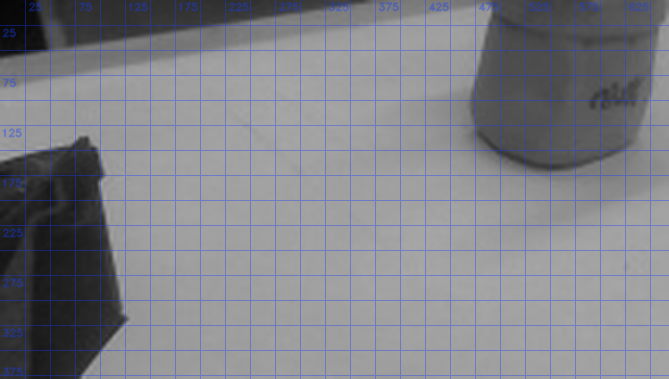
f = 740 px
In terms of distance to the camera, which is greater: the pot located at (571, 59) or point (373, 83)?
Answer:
Point (373, 83) is farther.
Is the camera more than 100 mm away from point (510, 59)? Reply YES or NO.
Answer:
YES
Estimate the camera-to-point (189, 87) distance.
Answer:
That's 407 mm.
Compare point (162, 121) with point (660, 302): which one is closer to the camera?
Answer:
The nearer one is point (660, 302).
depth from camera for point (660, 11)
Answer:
Roughly 302 mm from the viewpoint.
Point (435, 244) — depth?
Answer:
273 mm.
